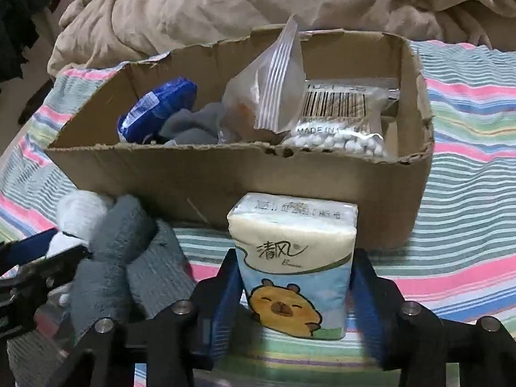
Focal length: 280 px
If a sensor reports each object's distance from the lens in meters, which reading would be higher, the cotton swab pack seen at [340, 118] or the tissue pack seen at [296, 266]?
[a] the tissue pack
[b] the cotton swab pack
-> [b] the cotton swab pack
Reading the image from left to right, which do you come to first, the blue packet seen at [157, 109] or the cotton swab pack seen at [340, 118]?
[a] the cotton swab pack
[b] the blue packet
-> [b] the blue packet
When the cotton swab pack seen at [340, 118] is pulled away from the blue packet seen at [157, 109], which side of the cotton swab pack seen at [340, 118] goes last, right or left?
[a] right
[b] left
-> [b] left
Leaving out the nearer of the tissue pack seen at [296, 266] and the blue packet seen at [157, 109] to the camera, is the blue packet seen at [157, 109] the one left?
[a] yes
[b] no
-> [a] yes
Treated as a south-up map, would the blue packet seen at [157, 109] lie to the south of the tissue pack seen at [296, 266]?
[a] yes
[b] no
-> [a] yes
